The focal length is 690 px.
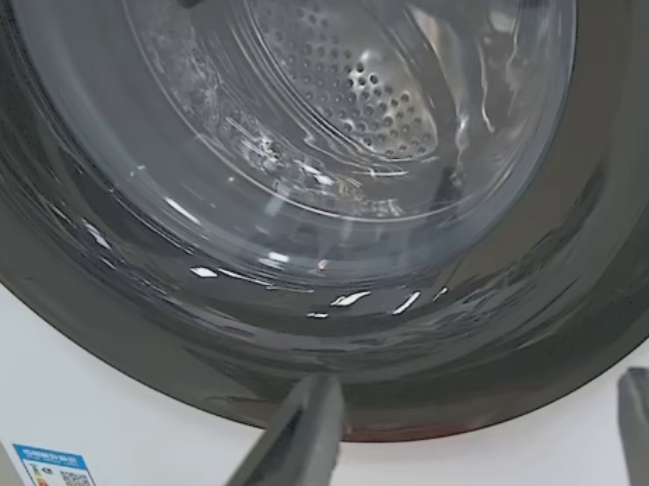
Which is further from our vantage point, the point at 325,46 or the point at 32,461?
the point at 32,461

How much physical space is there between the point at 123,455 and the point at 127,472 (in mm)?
21

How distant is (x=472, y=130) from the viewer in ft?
1.310

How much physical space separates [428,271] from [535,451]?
15.5 centimetres

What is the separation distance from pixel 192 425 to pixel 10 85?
26.0 centimetres

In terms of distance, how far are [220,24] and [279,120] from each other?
0.202ft

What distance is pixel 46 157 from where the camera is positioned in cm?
46.9

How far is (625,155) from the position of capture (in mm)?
329

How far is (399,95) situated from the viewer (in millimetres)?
418

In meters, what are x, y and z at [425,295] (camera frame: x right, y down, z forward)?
(0.061, 0.031, 0.416)

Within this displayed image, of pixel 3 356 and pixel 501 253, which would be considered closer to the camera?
pixel 501 253

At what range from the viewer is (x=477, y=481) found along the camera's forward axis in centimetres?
48.0

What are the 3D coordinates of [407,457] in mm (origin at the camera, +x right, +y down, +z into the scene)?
(59, 156, 490)

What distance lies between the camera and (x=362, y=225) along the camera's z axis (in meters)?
0.437

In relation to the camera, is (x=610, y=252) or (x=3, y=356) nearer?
(x=610, y=252)

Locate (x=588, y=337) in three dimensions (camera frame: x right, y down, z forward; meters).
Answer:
(0.149, 0.052, 0.371)

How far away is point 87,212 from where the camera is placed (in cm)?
47.3

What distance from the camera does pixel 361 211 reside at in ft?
1.435

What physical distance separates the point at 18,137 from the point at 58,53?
5.6 centimetres

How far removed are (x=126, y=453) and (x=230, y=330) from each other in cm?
20.1

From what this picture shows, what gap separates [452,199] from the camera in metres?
0.408
